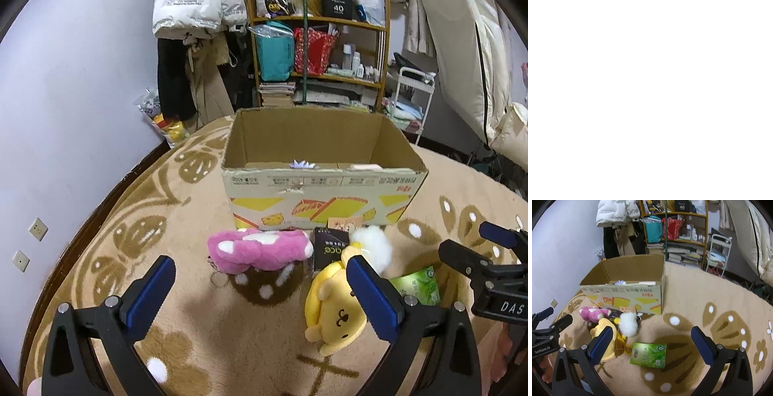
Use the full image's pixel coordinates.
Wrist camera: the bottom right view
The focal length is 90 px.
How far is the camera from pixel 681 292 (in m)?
0.308

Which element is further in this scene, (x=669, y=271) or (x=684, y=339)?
(x=669, y=271)

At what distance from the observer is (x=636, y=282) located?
0.356m

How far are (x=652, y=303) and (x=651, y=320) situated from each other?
0.187 ft

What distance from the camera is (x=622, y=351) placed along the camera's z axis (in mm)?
199

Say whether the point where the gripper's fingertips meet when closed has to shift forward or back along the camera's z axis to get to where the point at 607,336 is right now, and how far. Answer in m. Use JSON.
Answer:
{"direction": "back", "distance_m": 0.041}

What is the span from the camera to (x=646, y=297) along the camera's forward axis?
20.8 cm

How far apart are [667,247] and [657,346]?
105.4 cm

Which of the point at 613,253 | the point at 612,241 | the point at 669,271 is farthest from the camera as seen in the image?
the point at 613,253

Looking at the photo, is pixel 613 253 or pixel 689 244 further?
pixel 613 253

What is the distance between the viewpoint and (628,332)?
0.196 metres

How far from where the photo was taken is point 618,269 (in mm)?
324

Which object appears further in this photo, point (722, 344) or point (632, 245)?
point (632, 245)

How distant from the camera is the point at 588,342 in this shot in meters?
0.215

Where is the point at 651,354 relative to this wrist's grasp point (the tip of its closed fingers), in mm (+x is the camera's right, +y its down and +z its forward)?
(-3, 76, 37)

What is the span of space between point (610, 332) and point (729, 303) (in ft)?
1.176

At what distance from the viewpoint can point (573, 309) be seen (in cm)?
32.0

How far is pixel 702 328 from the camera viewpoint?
0.700 feet

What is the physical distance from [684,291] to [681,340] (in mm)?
170

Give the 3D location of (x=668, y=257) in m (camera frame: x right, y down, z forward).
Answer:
(0.196, -0.504, 1.025)

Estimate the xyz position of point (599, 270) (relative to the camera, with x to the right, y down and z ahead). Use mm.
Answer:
(-200, -112, 299)

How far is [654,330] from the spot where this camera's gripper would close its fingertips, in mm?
111

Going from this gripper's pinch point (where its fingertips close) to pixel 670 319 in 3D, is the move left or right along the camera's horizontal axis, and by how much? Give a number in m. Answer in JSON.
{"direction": "right", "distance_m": 0.048}

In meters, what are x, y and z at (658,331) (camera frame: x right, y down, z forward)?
(0.015, 0.082, 0.228)

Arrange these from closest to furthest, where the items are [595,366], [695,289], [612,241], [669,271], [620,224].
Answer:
[595,366]
[695,289]
[669,271]
[620,224]
[612,241]

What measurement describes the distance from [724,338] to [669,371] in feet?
0.550

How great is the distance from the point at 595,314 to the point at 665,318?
195mm
